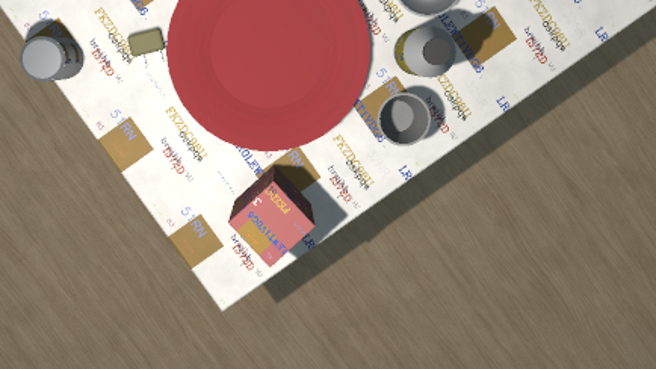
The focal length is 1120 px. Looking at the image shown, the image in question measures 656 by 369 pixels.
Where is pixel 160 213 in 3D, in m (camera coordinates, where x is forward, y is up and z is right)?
(1.455, -0.038, -0.217)

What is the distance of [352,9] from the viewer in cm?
141.6

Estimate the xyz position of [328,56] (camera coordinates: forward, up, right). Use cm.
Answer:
(143.6, 16.4, 0.1)

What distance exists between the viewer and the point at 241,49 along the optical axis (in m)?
1.43

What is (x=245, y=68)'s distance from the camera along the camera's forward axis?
1434mm

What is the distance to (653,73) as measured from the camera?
2.29 m

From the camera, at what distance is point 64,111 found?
2.25 metres

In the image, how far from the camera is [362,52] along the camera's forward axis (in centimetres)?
142.3

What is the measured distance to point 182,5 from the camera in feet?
4.61

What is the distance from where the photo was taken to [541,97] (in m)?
2.29

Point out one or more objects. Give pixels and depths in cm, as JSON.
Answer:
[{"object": "plug", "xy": [147, 44], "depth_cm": 140.8}, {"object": "can", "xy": [52, 58], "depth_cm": 129.4}, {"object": "cup", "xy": [404, 118], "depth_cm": 145.0}]
